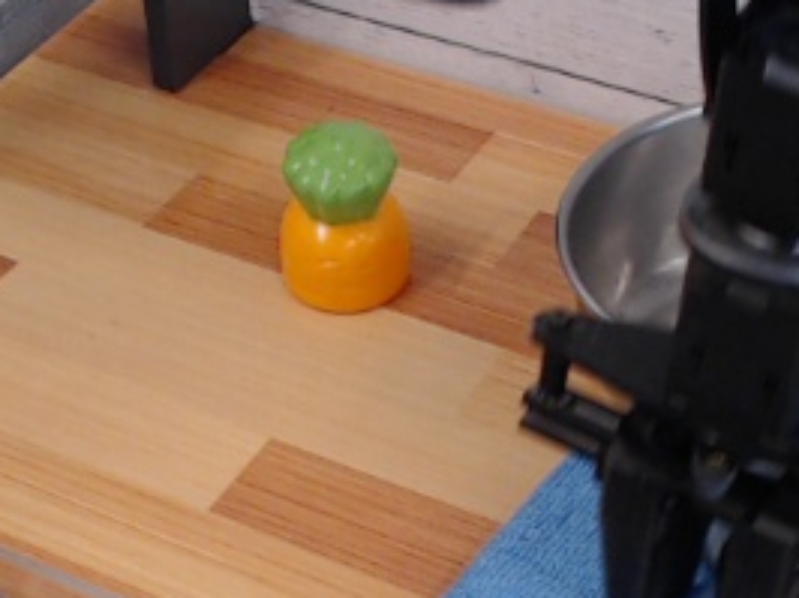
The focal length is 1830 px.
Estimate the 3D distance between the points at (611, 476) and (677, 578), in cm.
4.0
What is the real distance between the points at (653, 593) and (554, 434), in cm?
4.1
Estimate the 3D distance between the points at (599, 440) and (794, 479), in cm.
4.5
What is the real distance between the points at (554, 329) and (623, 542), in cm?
4.8
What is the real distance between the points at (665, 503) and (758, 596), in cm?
2.7
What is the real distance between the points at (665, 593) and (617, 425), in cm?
4.2
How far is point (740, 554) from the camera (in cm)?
37.5
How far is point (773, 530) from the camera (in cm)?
36.8
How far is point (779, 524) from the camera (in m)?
0.368
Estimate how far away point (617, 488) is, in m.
0.386
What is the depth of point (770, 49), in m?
0.323
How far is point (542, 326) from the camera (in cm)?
39.1
